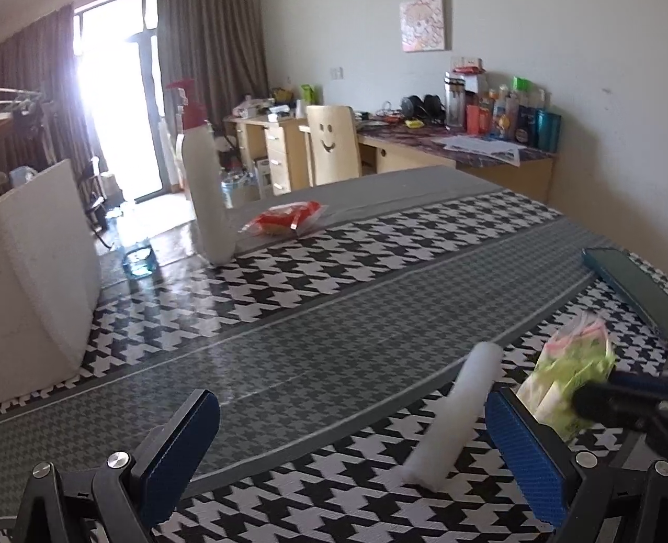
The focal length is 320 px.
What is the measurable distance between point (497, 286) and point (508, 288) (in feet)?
0.034

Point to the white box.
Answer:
(20, 288)

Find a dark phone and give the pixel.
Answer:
(636, 294)

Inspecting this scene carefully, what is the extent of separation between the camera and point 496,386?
0.175 m

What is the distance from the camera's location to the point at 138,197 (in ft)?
10.392

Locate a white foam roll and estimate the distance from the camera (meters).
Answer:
(459, 419), 0.148 meters

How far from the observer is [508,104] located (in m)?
0.915

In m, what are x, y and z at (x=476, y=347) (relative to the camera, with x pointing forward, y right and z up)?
(0.190, 0.092, -0.049)

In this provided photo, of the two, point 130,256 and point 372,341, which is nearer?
point 372,341

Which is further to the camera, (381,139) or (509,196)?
(381,139)

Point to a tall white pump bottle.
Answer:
[204, 184]

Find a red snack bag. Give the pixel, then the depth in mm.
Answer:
(286, 218), 360 mm

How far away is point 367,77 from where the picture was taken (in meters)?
1.685

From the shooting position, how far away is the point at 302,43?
222.2cm

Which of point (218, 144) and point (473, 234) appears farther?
point (218, 144)

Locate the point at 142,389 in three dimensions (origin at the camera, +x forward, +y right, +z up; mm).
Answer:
(191, -139, -81)

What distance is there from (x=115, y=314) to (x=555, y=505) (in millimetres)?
353

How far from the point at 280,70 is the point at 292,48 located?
418mm

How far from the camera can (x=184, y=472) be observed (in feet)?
0.241

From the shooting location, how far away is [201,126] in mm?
270

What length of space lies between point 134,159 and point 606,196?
155.94 inches

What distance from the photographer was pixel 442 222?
1.235 ft
